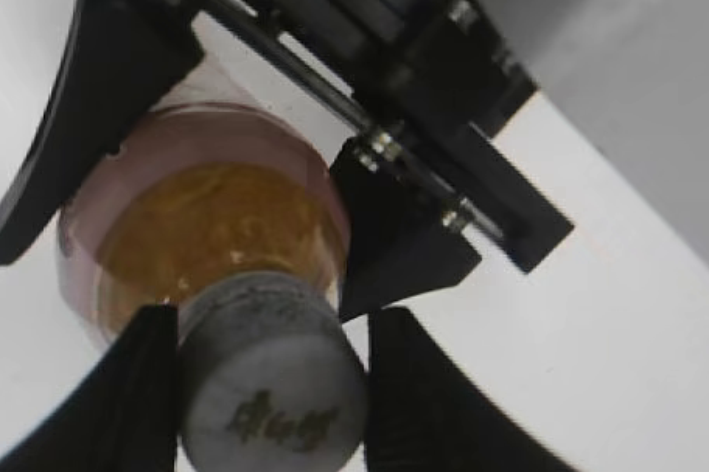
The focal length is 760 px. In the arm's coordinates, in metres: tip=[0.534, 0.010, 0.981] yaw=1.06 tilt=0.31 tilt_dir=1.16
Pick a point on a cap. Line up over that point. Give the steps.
Cap: at (269, 402)
Spot straight below the gripper: (276, 366)
Error right in the image ~ -0.007 m
Error up in the image ~ 0.006 m (as if seen from straight overhead; perspective puts the point's pixel below the landing spot)
Image right, in the arm's axes = (cos(yaw), sin(yaw)) = (cos(1.06), sin(1.06)) = (0.489, 0.872)
Image up, in the arm's axes = (-sin(yaw), cos(yaw)) = (-0.872, 0.489)
Move = error right * image right + error up * image up = -0.007 * (0.489, 0.872) + 0.006 * (-0.872, 0.489) = (-0.009, -0.003) m
Target = tip + move = (0.534, 0.010) + (-0.009, -0.003) = (0.525, 0.007) m
Distance to move = sqrt((-0.009)**2 + (-0.003)**2) = 0.009 m
Lined up already (within 0.02 m)? 0.009 < 0.02, so yes
